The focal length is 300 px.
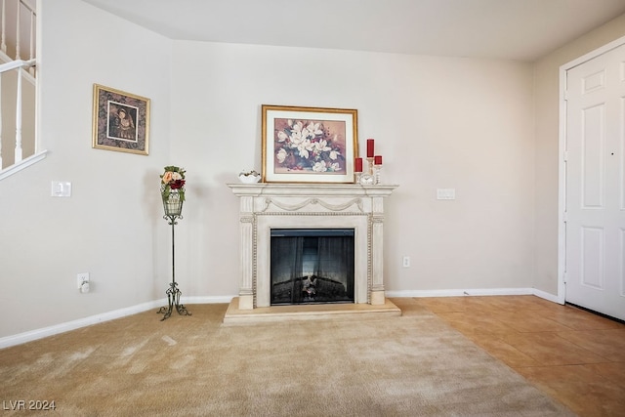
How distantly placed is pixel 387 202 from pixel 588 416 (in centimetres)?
222

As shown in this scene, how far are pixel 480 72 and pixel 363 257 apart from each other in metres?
2.55

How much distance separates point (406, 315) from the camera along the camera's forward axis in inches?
109

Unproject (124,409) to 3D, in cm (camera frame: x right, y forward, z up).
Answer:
(-92, 145, -98)

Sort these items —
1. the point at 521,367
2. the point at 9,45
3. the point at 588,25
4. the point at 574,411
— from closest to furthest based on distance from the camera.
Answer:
the point at 574,411, the point at 521,367, the point at 588,25, the point at 9,45

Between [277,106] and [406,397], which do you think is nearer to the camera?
[406,397]

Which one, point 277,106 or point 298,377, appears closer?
point 298,377

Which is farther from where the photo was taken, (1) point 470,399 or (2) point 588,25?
(2) point 588,25

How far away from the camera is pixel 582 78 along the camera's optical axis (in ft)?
9.71

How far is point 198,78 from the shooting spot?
309 centimetres

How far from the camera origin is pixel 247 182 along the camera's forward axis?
279cm

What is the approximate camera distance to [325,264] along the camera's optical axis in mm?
2992

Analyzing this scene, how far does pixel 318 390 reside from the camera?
161 centimetres

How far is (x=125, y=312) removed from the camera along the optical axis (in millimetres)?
2729

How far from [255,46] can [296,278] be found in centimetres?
246

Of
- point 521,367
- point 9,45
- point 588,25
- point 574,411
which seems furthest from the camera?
point 9,45

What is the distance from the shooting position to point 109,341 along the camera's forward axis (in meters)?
2.21

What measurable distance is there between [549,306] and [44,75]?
16.5ft

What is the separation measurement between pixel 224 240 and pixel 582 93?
392 cm

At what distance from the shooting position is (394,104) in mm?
3311

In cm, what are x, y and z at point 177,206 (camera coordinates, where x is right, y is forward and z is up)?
(-124, 272, 2)

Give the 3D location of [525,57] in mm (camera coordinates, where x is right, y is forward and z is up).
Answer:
(2424, 3373, 1720)

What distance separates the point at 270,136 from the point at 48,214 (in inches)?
77.1
